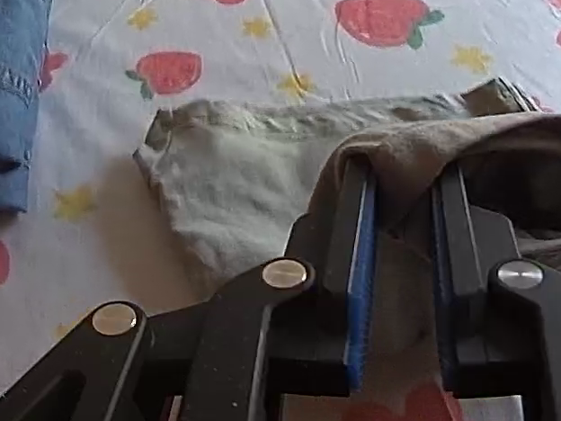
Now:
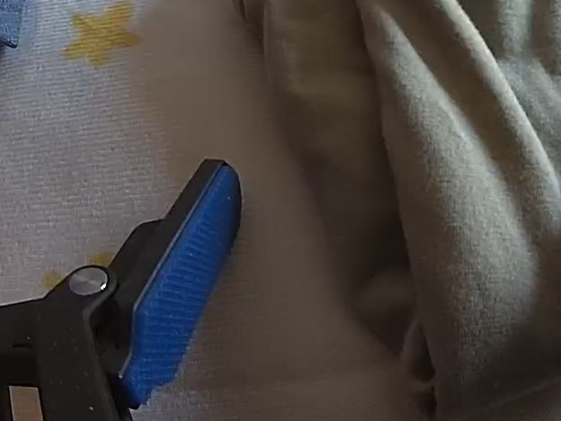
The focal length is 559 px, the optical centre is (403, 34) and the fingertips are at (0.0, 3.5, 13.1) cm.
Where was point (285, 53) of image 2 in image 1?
[174, 214]
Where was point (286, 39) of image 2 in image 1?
[174, 205]
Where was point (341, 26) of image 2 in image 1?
[204, 197]
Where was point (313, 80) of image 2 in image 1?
[190, 228]
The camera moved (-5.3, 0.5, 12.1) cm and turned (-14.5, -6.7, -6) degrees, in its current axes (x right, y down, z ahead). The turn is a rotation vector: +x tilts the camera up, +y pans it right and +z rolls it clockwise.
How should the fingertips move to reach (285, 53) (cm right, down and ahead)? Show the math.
In image 1: (174, 214)
Lens distortion: too large to triangulate
Depth ≈ 12.4 cm
Right of the camera = (x − centre x) × depth / focal length = (285 − 403) × 12.4 / 559 = -2.6 cm
Down from the camera = (y − centre y) × depth / focal length = (53 − 34) × 12.4 / 559 = 0.4 cm
Offset = (right, down, depth) − fingertips = (-2.6, 0.4, 12.4) − (0.0, 3.5, 13.1) = (-2.6, -3.1, -0.7) cm
Is that point where the fingertips would close? no
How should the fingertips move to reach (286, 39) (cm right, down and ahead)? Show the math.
In image 1: (174, 205)
Lens distortion: too large to triangulate
Depth ≈ 12.6 cm
Right of the camera = (x − centre x) × depth / focal length = (286 − 403) × 12.6 / 559 = -2.6 cm
Down from the camera = (y − centre y) × depth / focal length = (39 − 34) × 12.6 / 559 = 0.1 cm
Offset = (right, down, depth) − fingertips = (-2.6, 0.1, 12.6) − (0.0, 3.5, 13.1) = (-2.6, -3.4, -0.5) cm
Is that point where the fingertips would close? no
